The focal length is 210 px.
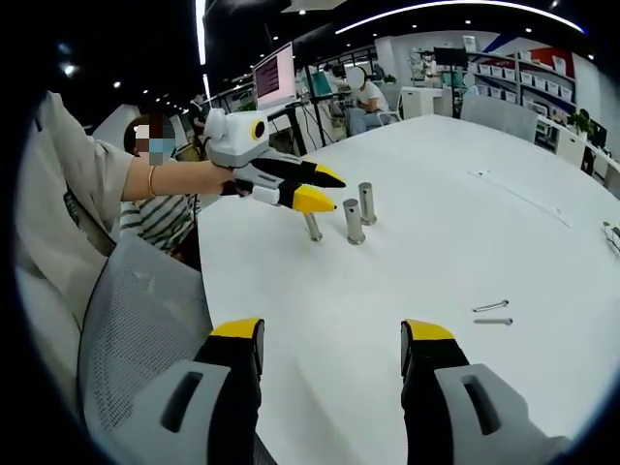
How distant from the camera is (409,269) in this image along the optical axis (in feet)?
0.771

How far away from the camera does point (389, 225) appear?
11.94 inches

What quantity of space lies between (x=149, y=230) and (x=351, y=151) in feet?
2.644

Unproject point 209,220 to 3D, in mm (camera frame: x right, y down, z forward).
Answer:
(-289, -33, 460)

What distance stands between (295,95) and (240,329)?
2.399 ft

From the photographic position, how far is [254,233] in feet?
1.207

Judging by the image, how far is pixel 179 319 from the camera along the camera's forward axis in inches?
8.43

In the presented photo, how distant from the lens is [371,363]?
0.164 m

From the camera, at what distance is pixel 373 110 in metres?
1.926

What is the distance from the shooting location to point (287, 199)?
228 millimetres

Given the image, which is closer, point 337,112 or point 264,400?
point 264,400

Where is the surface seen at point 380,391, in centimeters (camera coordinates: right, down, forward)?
(5.1, 14.4, 14.0)

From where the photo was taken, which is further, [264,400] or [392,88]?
[392,88]

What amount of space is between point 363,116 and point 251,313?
2.176 meters

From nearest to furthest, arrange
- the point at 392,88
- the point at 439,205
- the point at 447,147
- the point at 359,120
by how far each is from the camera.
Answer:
the point at 439,205, the point at 447,147, the point at 359,120, the point at 392,88

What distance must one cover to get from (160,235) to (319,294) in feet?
2.565

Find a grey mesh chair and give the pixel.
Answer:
(146, 321)

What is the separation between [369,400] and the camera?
13.5 cm
